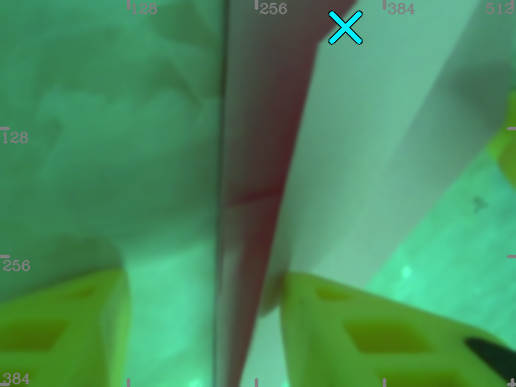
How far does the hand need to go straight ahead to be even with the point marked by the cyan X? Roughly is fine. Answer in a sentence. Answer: Projected onto the approach axis, the distance from the fingertips to the point marked by the cyan X comes to 24 mm.
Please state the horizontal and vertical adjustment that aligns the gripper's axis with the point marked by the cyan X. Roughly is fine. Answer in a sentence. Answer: Pointing the fingers straight at the point marked by the cyan X calls for a shift of 29 mm to the right and 51 mm up.
